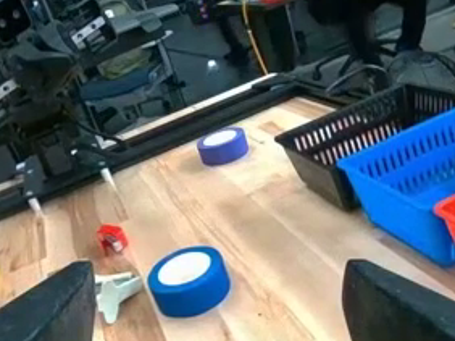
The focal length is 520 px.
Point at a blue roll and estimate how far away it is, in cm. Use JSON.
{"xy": [187, 280], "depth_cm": 39.4}
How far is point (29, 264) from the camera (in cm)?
57.6
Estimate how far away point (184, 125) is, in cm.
79.7
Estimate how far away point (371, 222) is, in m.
0.43
